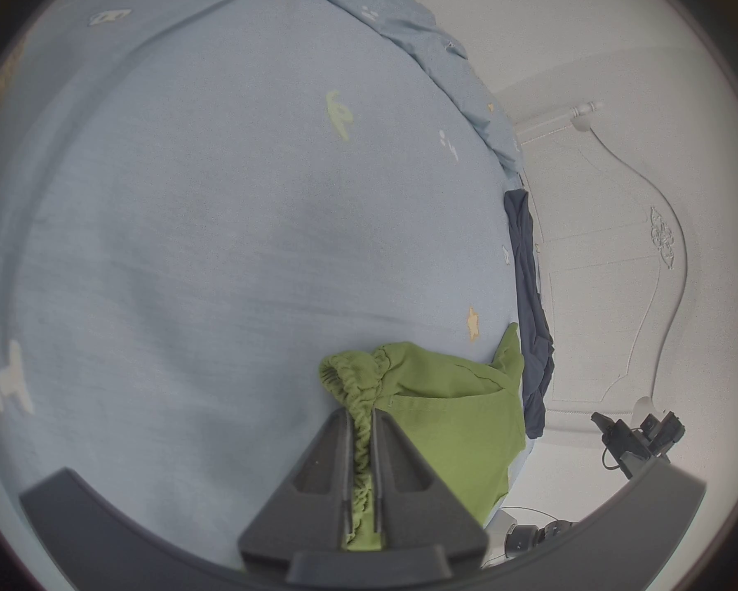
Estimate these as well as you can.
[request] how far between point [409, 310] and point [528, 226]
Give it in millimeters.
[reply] It's about 503 mm.
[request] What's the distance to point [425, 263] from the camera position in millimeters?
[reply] Roughly 165 mm.
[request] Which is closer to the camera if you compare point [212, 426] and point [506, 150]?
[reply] Point [212, 426] is closer.
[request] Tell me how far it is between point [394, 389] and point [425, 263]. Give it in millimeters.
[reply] Roughly 99 mm.
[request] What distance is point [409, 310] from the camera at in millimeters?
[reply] Somewhere near 145 mm.
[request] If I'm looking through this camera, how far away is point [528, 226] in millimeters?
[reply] About 442 mm from the camera.
